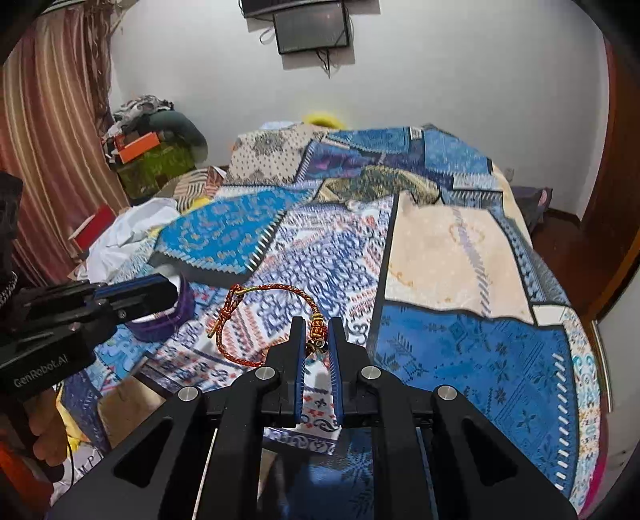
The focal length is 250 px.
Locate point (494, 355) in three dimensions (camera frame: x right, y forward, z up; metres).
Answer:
(0.137, 0.139, -0.068)

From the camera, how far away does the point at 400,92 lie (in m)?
1.074

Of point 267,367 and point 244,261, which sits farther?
point 244,261

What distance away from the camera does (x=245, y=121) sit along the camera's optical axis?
1404 mm

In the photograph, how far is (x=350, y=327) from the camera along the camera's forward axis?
0.182 m

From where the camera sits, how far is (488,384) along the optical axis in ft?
0.399

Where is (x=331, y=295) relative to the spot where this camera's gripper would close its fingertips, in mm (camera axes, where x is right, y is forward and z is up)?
(15, 79, 11)

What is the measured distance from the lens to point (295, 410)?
0.217ft

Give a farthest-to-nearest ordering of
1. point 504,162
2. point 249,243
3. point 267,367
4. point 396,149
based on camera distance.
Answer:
point 504,162 > point 396,149 > point 249,243 > point 267,367

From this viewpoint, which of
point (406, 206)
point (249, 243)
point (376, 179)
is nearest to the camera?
point (406, 206)

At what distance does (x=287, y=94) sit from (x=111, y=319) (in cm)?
155.5

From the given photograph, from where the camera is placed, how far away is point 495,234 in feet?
0.864

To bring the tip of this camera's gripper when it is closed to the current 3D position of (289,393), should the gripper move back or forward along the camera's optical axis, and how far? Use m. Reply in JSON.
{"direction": "back", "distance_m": 0.057}

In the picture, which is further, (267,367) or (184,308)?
(184,308)

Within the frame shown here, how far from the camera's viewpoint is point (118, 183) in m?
1.351

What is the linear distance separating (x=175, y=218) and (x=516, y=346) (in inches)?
39.42

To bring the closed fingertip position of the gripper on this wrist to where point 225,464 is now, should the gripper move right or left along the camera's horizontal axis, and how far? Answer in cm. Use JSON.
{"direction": "left", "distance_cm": 2.1}

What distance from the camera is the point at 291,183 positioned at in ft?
1.964

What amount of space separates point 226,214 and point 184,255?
0.109 metres

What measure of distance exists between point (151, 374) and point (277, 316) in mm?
120

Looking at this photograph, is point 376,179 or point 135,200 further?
point 135,200

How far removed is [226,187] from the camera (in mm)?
647

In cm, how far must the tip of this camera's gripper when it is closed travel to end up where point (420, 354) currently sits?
8.3

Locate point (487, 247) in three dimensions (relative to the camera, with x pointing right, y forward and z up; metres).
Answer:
(0.212, 0.245, 0.020)

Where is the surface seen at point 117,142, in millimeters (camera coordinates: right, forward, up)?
(-1353, 1153, 850)

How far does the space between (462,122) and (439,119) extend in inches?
5.73

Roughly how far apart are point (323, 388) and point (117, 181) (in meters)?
2.003
